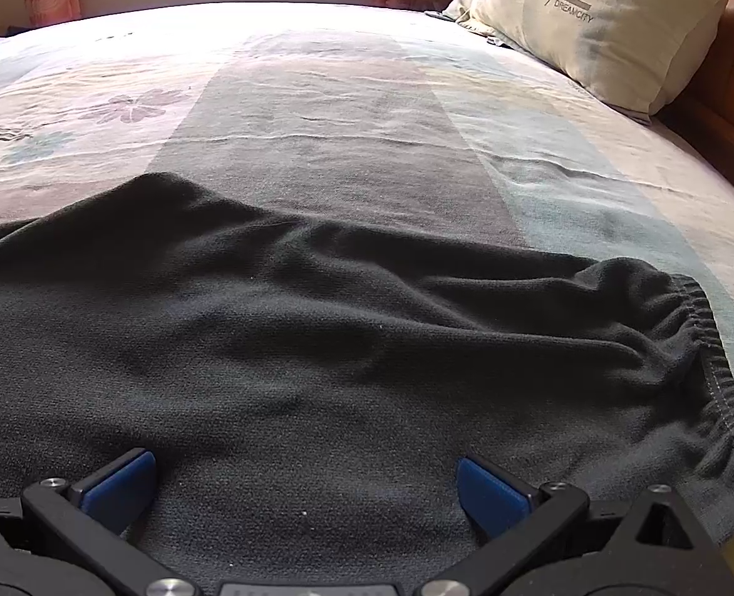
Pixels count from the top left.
<question>Please compute the straight-line distance between the spot at (559, 149) and the spot at (364, 48). Report lengths in millimetres.</question>
<answer>361 millimetres</answer>
<question>Report the depth value at the spot at (432, 421). Report lengths in millimetres.</question>
<answer>162 millimetres</answer>
<question>Less than 90 millimetres from the camera: is that where the spot at (125, 291) is? Answer yes or no.</question>
<answer>no</answer>
<question>Depth reading at the spot at (83, 494)? Report lengths in millimetres.</question>
<answer>81 millimetres</answer>
<question>Is the spot at (559, 149) more than 530 millimetres from where the picture was taken? Answer yes or no.</question>
<answer>no</answer>
<question>the depth at the spot at (611, 89)? Report lengths in millimetres.</question>
<answer>636 millimetres</answer>
<question>I'd like the distance from the camera to the spot at (622, 49). Report lengths in millimetres.</question>
<answer>591 millimetres</answer>
